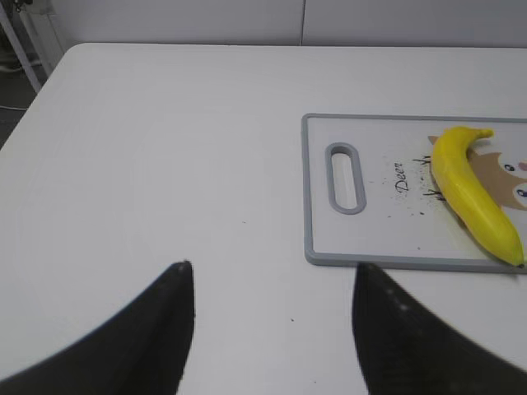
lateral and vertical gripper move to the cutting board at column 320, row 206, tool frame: Right 2.2 in and down 4.0 in
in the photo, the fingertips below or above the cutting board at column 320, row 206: Below
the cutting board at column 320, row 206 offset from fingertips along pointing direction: 11.8 in
